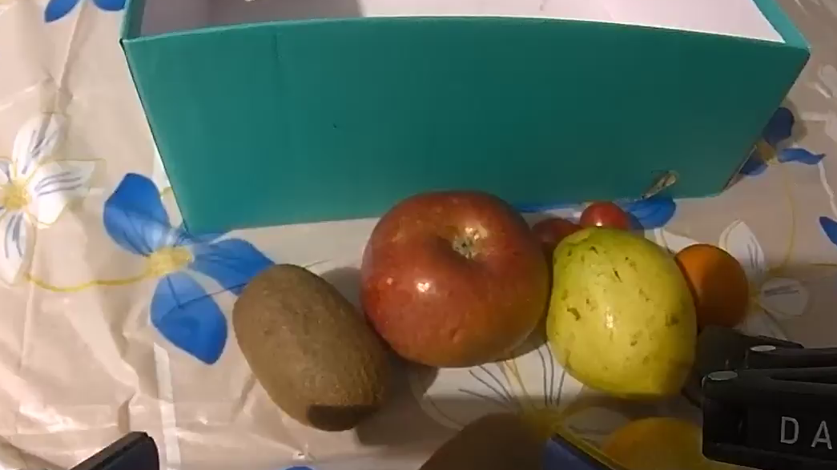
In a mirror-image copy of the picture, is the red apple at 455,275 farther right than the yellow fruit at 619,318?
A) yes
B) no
A
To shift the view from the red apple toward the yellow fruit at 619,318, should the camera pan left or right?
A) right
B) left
A
